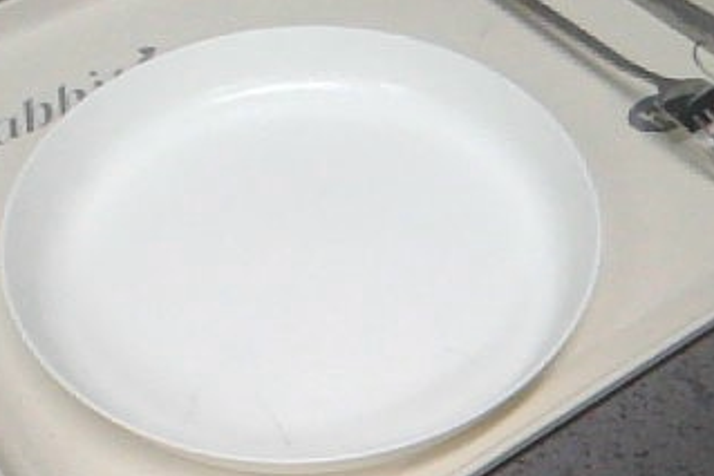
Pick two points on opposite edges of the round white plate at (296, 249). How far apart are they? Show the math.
Actual size ≈ 18.1 cm
Edge pixels: (3, 249), (598, 249)
Size in the image = 598 - 3 = 595 px
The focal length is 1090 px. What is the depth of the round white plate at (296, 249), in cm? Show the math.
Distance from the camera = focal length * actual size / size in the image = 1090 * 18.1 / 595 = 33.2 cm
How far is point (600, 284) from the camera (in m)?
0.346
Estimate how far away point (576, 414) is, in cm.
31.9
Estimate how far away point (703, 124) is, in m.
0.380
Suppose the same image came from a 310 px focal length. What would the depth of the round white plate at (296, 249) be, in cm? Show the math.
Distance from the camera = focal length * actual size / size in the image = 310 * 18.1 / 595 = 9.4 cm
